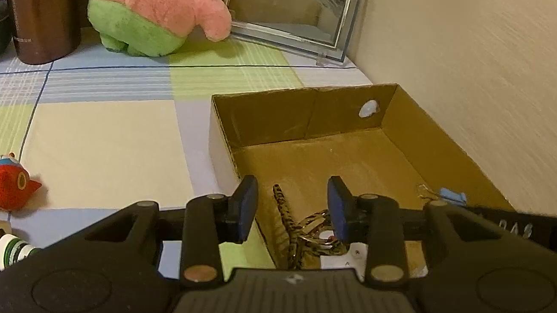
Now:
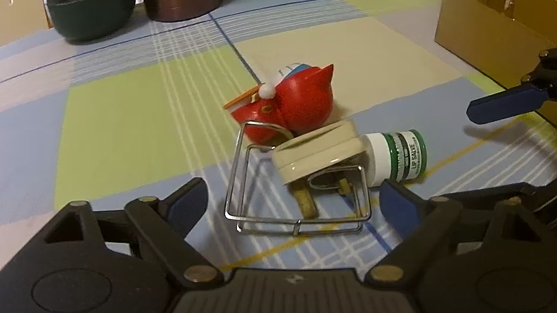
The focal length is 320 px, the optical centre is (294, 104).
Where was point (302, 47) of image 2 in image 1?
[75, 124]
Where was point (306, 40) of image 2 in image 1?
[85, 117]
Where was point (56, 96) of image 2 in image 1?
out of view
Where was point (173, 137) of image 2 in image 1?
out of view
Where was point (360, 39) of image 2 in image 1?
[130, 129]
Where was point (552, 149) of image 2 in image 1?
out of view
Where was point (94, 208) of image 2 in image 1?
out of view
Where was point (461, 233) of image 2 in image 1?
on the gripper
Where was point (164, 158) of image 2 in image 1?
out of view
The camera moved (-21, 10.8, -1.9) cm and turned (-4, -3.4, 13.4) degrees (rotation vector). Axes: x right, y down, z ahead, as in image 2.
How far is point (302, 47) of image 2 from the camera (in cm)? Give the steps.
Match in image 1: (75, 124)
Lens distortion: too large to triangulate
Estimated depth ~ 31.0 cm
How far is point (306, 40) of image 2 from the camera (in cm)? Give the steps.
Match in image 1: (85, 117)
Lens distortion: too large to triangulate
Estimated depth ~ 32.0 cm
